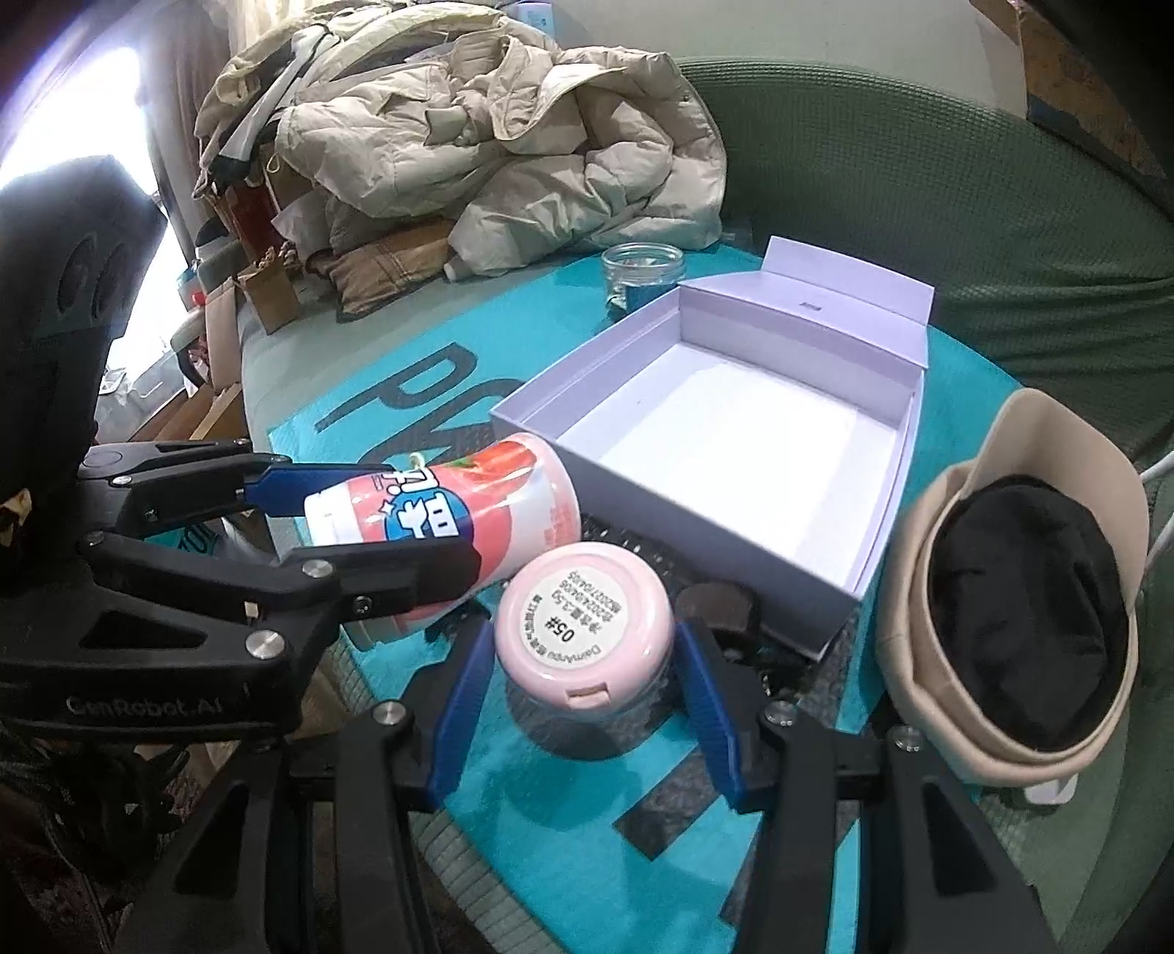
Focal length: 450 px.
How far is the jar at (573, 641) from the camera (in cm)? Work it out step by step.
Real size ≈ 4.6 cm
Edges: (529, 694), (642, 560)
Apparent size = √((642 − 529)² + (694 − 560)²) = 175 px
Distance = focal length × real size / apparent size = 450 × 4.6 / 175 = 11.8 cm
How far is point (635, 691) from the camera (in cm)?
10.6
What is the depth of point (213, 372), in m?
0.785
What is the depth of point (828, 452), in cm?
28.2
